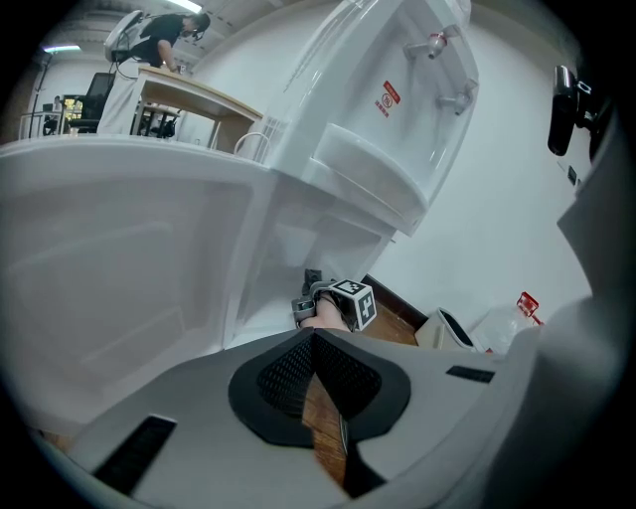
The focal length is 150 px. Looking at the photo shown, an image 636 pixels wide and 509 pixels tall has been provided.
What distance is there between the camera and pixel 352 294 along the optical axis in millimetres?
250

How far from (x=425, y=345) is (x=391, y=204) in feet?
2.714

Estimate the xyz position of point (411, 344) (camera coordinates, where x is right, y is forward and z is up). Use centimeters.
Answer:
(49.8, 63.0, -47.7)

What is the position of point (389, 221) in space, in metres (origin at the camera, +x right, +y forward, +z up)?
(0.104, 0.199, 0.045)

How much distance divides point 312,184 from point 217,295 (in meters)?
0.164

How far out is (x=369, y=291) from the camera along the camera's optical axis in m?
0.271

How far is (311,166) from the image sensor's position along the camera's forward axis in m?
0.113

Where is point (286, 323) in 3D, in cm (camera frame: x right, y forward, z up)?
(-9.0, 43.5, -21.9)

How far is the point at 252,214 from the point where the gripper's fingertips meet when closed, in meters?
0.111

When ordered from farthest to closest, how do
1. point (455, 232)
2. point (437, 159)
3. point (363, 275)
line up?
point (455, 232)
point (363, 275)
point (437, 159)

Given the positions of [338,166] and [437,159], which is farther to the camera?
[437,159]

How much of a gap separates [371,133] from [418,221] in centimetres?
18.2

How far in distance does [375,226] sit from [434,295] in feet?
2.417

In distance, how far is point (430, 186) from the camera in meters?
0.226

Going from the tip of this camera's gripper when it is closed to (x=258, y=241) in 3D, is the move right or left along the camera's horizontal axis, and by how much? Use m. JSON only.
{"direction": "left", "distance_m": 0.071}

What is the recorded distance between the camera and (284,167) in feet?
0.353

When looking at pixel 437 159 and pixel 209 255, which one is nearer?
pixel 209 255

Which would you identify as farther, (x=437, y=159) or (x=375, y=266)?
(x=375, y=266)

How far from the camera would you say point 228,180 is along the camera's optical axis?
8.5 cm

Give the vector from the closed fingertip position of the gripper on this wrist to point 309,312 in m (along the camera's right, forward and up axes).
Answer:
(-0.020, 0.159, -0.058)

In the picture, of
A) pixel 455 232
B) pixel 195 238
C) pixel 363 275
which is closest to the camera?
pixel 195 238

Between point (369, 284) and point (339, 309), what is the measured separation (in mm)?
604

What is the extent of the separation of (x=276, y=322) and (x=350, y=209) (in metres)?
0.380

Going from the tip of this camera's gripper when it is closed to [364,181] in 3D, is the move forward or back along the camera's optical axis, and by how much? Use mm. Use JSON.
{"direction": "forward", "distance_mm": 24}

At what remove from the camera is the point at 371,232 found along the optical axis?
0.906 ft

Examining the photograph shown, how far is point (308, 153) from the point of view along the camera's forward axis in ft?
0.352

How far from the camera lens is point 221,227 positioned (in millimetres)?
117
